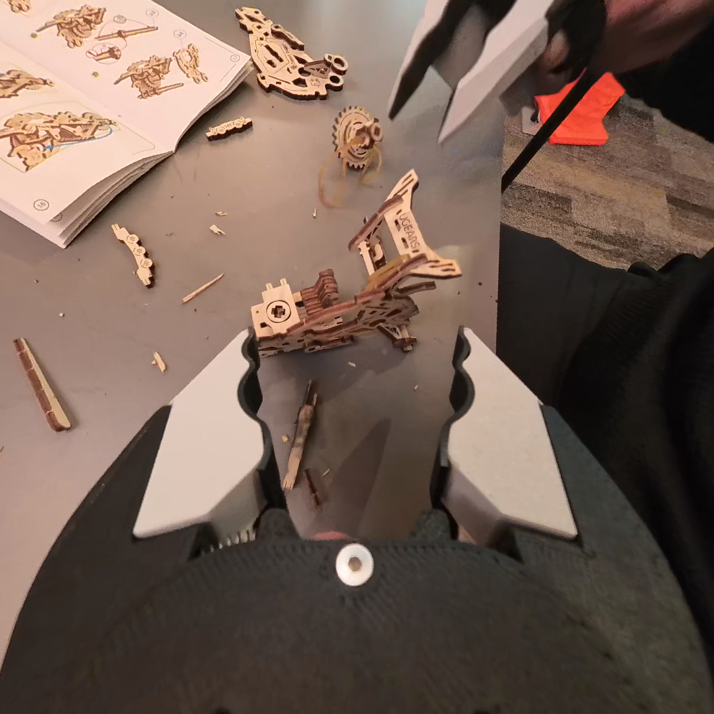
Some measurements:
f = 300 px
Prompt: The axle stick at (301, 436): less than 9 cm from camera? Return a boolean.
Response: False

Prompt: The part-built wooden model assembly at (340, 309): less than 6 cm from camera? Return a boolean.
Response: False

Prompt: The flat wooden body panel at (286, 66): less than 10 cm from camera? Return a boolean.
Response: False

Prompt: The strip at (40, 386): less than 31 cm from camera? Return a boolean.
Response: True

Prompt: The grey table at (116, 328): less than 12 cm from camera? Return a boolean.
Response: False

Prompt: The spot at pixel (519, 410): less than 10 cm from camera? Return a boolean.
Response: True

